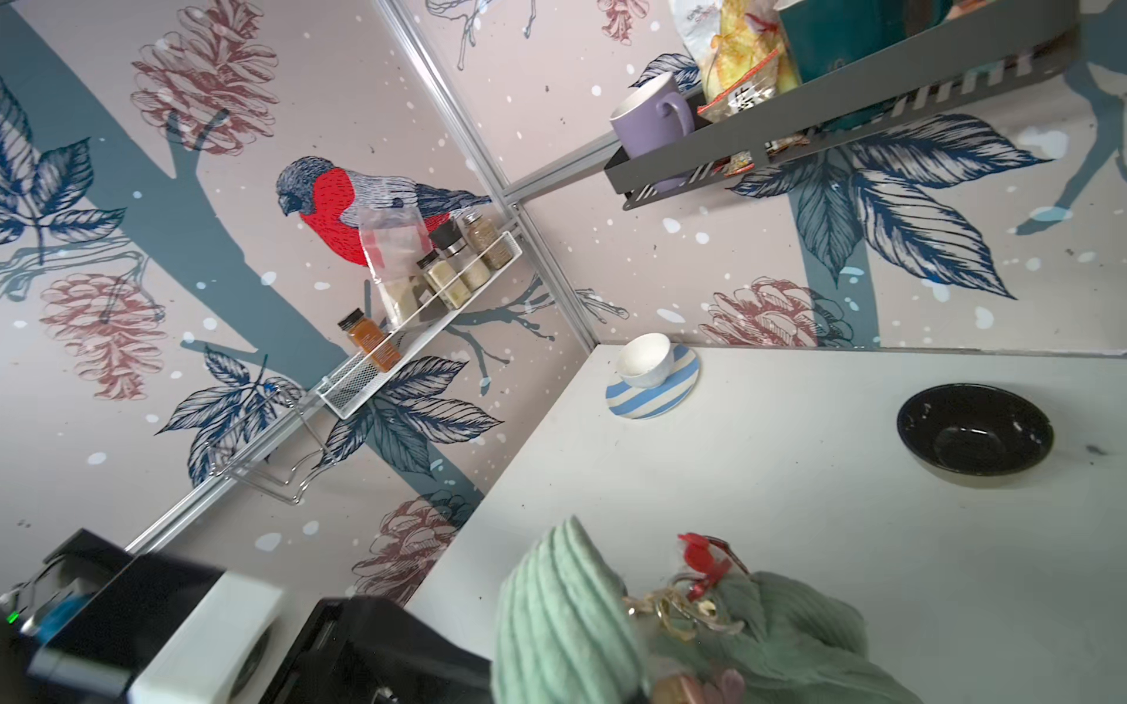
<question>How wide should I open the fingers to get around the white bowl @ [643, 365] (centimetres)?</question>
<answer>11.7 centimetres</answer>
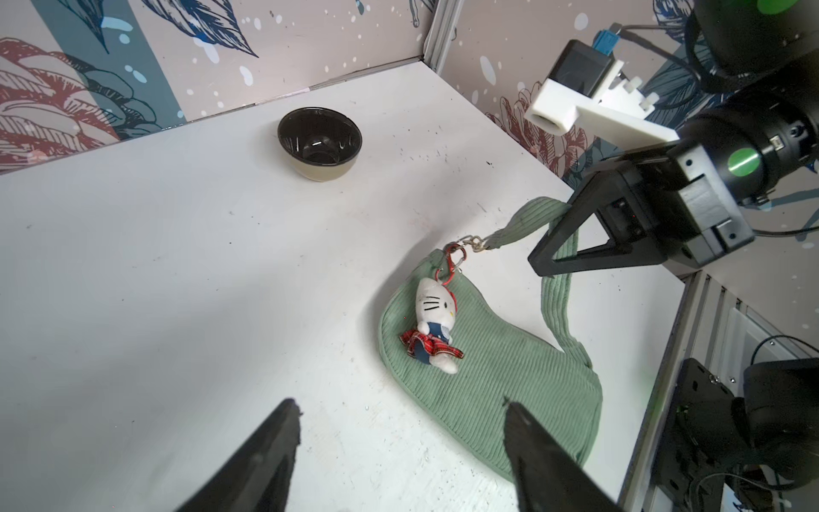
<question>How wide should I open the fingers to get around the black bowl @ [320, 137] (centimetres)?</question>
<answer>10.1 centimetres</answer>
